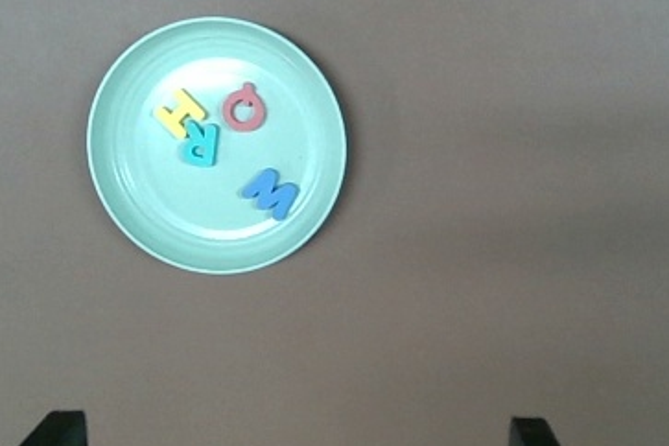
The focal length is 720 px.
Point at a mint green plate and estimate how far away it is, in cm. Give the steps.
Pixel: (231, 216)
Edge pixels: (87, 145), (345, 145)
Size in the image = 345 - 87 = 258 px
Real size ≈ 20.1 cm
Distance = focal length × real size / size in the image = 720 × 20.1 / 258 = 56.1 cm
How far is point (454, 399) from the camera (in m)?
0.62
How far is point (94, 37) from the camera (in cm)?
56.3
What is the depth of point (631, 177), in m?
0.59
